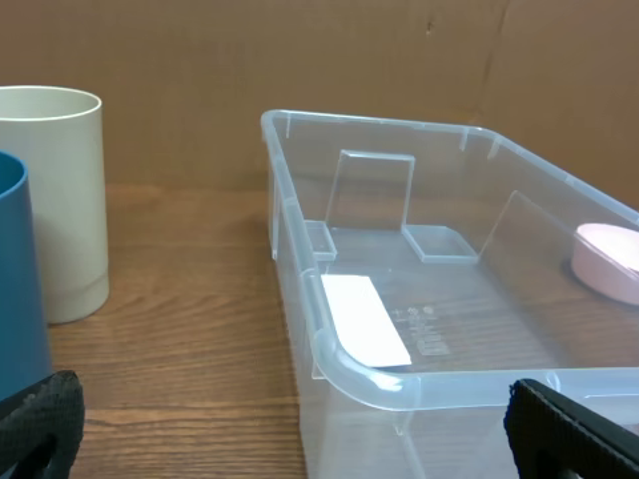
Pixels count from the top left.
Operator: Depth-wise, which is further back, the surface at (111,140) or the surface at (425,331)?
Robot: surface at (111,140)
Operator: Work out how far the surface at (574,132) is from the camera's viewpoint. (Unit: cm) A rough figure will do. Just the number.
Robot: 67
Operator: Tell me the distance from the viewpoint to the surface at (425,117). (Unit: cm) A rough figure will do. Just the number.
Robot: 62
Operator: In this photo, does the surface at (101,229) lie less than 10 cm from the point the shot was taken from? Answer yes or no.
Robot: no
Operator: how far away is the surface at (11,351) from the camera in this shot
(Unit: cm) A rough figure will do. Just the number.
Robot: 21
